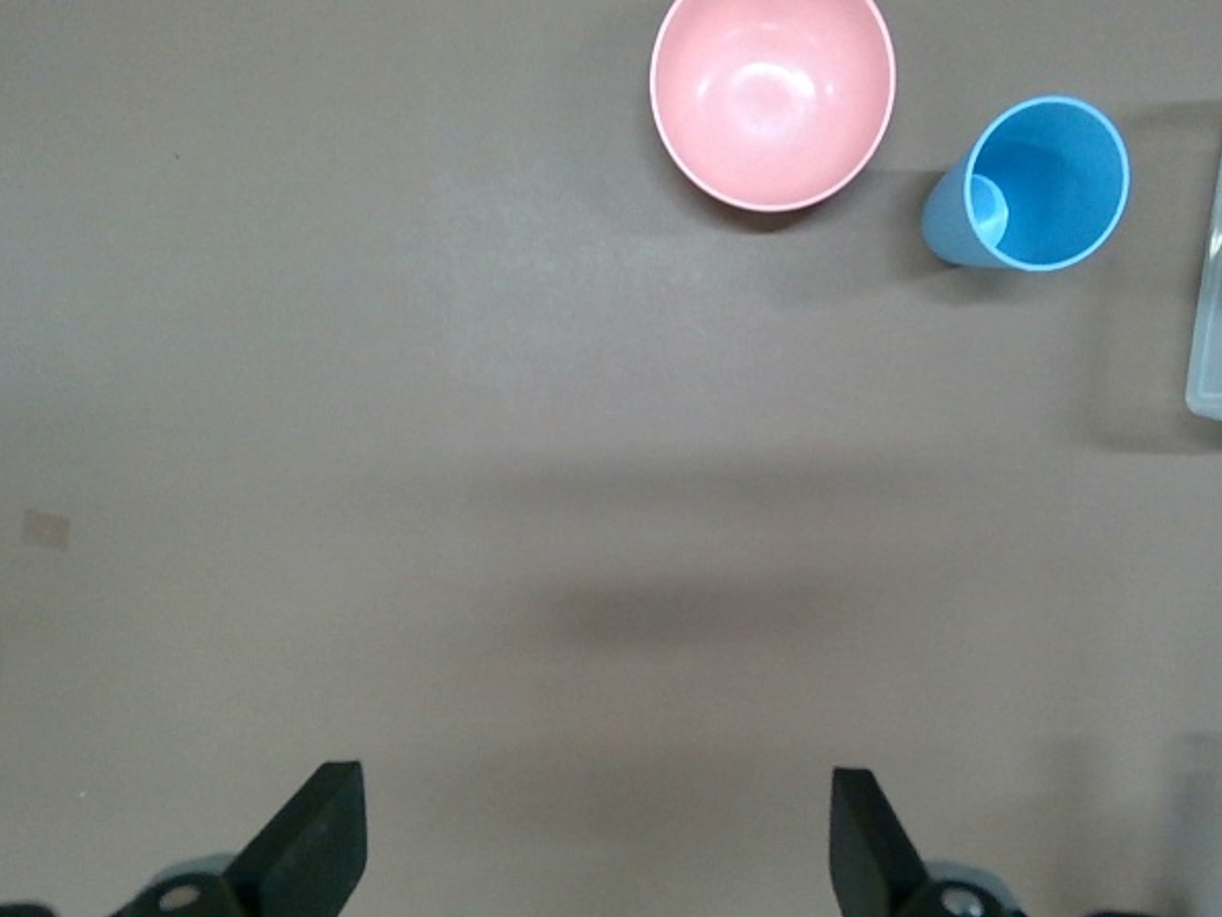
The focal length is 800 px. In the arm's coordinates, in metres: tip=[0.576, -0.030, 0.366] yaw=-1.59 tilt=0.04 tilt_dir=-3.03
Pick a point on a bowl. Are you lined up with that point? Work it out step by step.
Bowl: pixel (771, 91)
Going straight down, the gripper lands at: (632, 501)
Gap right in the picture ≈ 0.087 m
Gap up in the picture ≈ 0.249 m
Picture right, in the arm's axes = (cos(yaw), sin(yaw)) = (cos(-1.59), sin(-1.59)) = (-0.019, -1.000)
Picture up, in the arm's axes = (-sin(yaw), cos(yaw)) = (1.000, -0.019)
Move = gap right × picture right + gap up × picture up = 0.087 × (-0.019, -1.000) + 0.249 × (1.000, -0.019) = (0.247, -0.092) m
Target = tip + move = (0.576, -0.030) + (0.247, -0.092) = (0.823, -0.122) m
Distance to move = √(0.247² + (-0.092)²) = 0.264 m
Lined up (within 0.02 m)? 0.264 ≥ 0.02, so no
